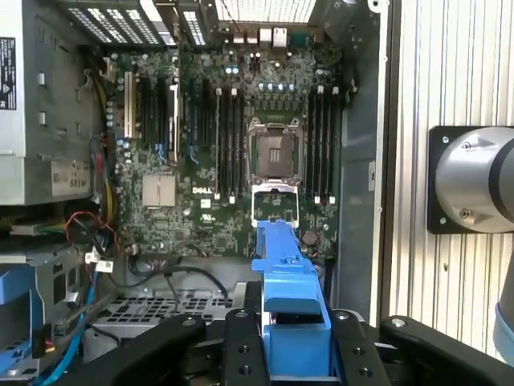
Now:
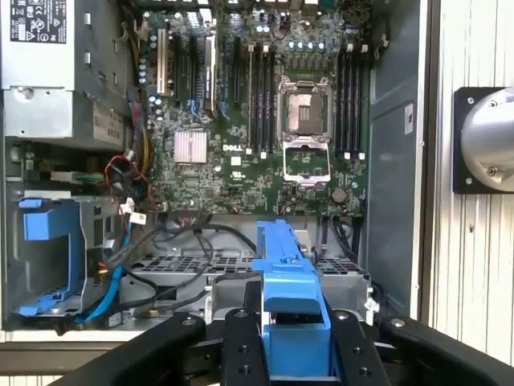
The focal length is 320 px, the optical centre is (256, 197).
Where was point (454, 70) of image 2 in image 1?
[430, 107]
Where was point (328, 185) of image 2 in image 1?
[299, 227]
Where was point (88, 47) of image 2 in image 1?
[43, 107]
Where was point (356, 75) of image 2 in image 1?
[327, 116]
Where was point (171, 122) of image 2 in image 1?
[140, 165]
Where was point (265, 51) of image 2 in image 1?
[233, 94]
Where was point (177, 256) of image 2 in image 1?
[148, 297]
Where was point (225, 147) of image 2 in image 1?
[194, 190]
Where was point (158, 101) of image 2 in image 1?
[126, 145]
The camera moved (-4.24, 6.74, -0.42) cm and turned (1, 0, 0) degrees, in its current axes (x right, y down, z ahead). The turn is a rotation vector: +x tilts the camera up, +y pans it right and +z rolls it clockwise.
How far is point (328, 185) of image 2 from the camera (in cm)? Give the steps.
Same point in image 1: (299, 227)
Lens distortion: small
Corrected for the turn = (299, 227) rotated by (-1, 0, 0) degrees = (299, 233)
Disparity in y = 233 − 185 = 48 px
Pixels from centre = 233 − 197 = 36 px
Depth = (focal length × move down − pixels from centre × move ahead) / disparity = (320 × 6.74 − 36 × (-0.42)) / 48 = (2156.8 − (-15.12)) / 48 = 2171.92 / 48 = 45.2 cm
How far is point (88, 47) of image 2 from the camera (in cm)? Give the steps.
Same point in image 1: (43, 107)
Lens distortion: small
Corrected for the turn = (43, 107) rotated by (-1, 0, 0) degrees = (44, 113)
Disparity in y = 113 − 47 = 66 px
Pixels from centre = 113 − 197 = -84 px
Depth = (focal length × move down − pixels from centre × move ahead) / disparity = (320 × 6.74 − (-84) × (-0.42)) / 66 = (2156.8 − 35.28) / 66 = 2121.52 / 66 = 32.1 cm
